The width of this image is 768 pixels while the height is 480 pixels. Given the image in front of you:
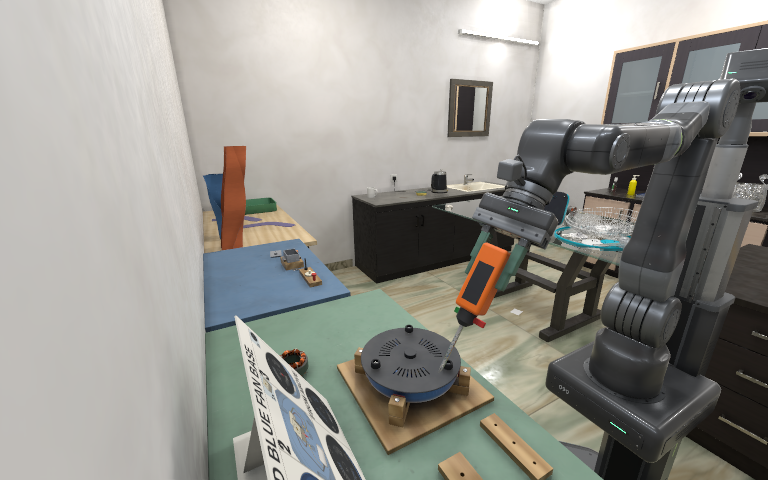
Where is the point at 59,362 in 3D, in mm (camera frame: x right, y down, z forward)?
(-171, 65, 172)

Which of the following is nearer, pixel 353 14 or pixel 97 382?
pixel 97 382

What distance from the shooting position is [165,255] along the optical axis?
0.56 metres

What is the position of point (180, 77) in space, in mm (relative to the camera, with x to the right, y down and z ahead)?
(-1519, -1213, 2439)

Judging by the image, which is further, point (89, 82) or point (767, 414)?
point (767, 414)

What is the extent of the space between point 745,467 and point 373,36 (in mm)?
3663

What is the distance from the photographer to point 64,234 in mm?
204

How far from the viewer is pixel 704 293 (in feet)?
2.53

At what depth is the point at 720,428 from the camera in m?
1.40

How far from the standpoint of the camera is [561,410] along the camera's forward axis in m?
1.71

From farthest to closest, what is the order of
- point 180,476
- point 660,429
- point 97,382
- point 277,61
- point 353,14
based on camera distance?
point 353,14 > point 277,61 > point 660,429 > point 180,476 > point 97,382

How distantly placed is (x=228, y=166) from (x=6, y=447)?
5.933 feet

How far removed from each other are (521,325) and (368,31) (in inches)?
112.54

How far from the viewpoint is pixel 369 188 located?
3170 mm

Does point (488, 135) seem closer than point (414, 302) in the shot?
No

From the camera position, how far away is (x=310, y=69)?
284.6 centimetres

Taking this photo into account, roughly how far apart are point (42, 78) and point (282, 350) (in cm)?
80.7

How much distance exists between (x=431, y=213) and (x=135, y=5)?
8.797 ft

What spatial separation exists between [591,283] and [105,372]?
2704 mm

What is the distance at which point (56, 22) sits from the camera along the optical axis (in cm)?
25.3

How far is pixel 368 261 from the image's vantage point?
127.77 inches

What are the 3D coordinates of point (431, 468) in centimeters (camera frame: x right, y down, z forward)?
(8.5, 40.7, 58.2)

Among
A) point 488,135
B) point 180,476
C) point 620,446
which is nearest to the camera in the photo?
point 180,476
